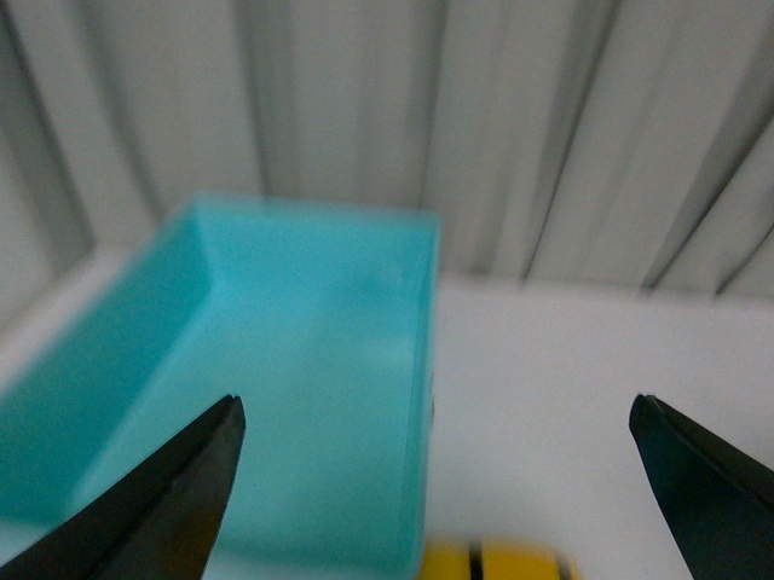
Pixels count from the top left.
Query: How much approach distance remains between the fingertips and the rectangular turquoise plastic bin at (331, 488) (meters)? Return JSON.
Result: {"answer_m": 0.15}
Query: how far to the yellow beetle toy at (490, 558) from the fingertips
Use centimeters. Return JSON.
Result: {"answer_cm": 21}
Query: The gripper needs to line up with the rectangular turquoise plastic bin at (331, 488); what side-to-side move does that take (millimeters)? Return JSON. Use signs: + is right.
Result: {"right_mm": -47}
